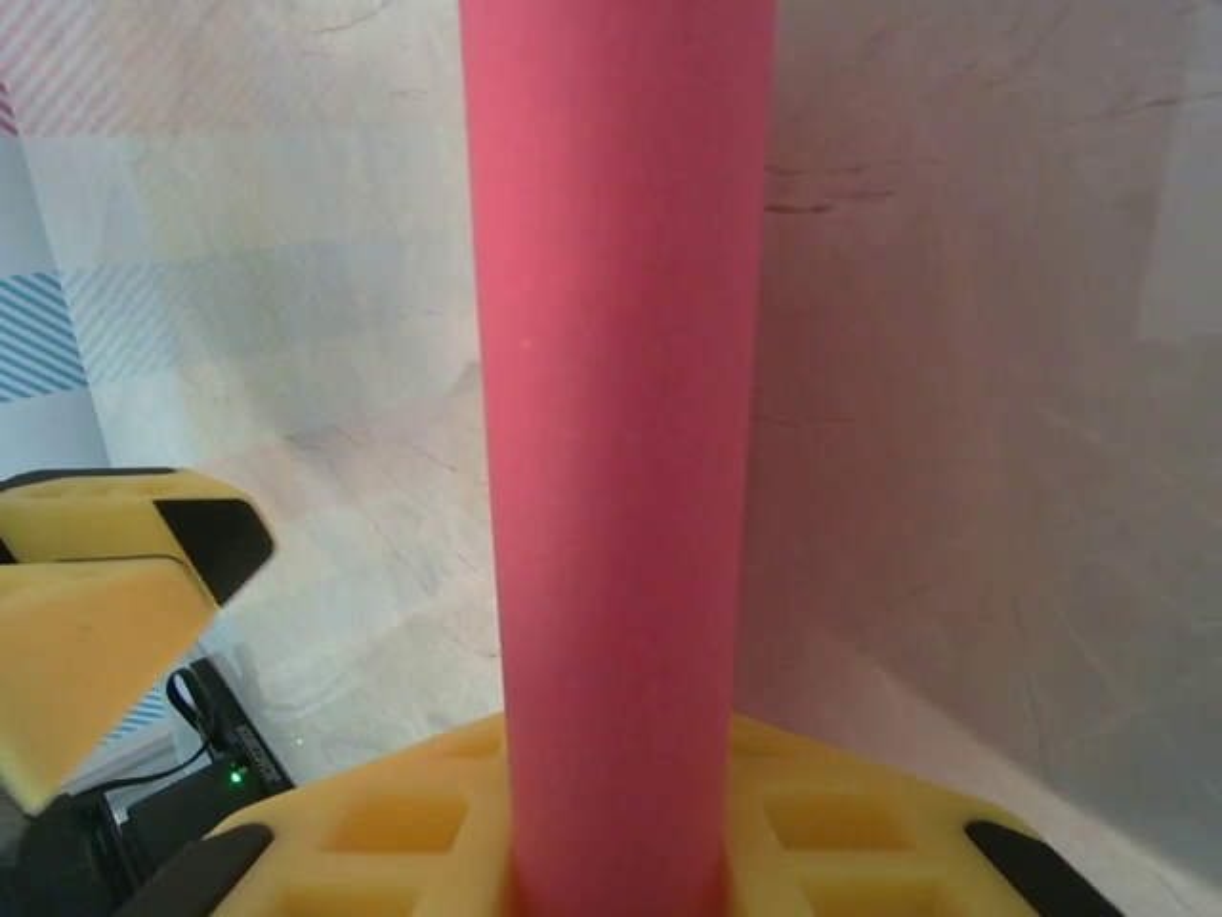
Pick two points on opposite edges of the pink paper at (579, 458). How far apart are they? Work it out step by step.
True span ≈ 1.5 cm
Opposite edges: (491, 458), (743, 458)
Span in pixels = 743 - 491 = 252 px
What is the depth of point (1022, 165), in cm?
7.0
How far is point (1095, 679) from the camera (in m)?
0.08
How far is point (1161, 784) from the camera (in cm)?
7.7
